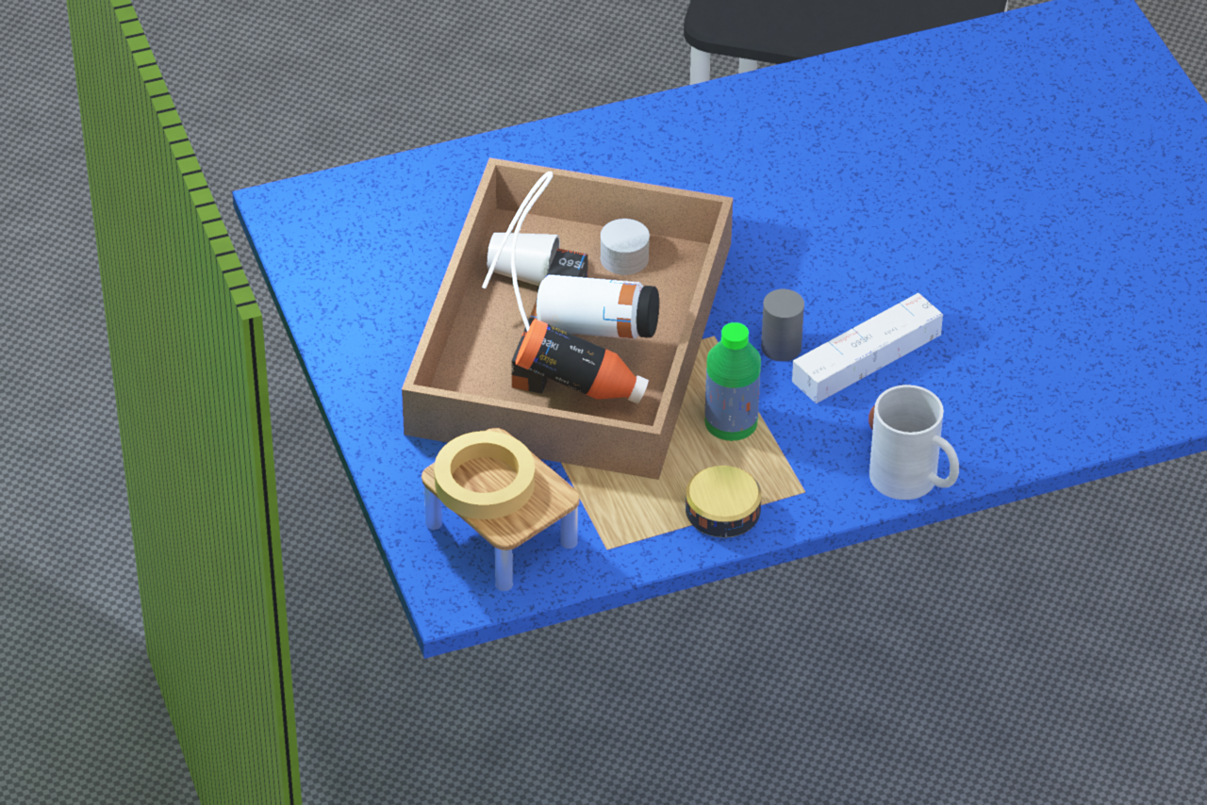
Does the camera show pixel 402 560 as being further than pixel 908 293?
No

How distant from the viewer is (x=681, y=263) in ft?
14.926

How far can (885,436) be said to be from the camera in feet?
13.881

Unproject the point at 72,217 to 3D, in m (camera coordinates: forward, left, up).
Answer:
(5.798, 0.812, 0.283)

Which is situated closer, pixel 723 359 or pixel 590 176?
pixel 723 359

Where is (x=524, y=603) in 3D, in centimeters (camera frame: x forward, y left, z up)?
(417.9, 8.7, -22.2)

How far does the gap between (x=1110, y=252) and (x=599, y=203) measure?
619 millimetres

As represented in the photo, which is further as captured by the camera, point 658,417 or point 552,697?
point 552,697

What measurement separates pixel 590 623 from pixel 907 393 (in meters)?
1.079

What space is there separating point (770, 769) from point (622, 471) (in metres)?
0.879

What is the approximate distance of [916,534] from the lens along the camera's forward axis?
17.573 ft

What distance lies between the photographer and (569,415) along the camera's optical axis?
4274 millimetres

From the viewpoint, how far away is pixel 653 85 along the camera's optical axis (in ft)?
19.744

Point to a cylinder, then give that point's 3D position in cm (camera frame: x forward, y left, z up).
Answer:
(624,246), at (451.5, -2.5, 18.6)

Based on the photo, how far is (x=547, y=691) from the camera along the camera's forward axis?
515.3 cm

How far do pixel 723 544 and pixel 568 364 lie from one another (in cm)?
27.8

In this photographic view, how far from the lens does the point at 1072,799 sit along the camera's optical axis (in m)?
5.031

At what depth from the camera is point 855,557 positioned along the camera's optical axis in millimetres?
5326
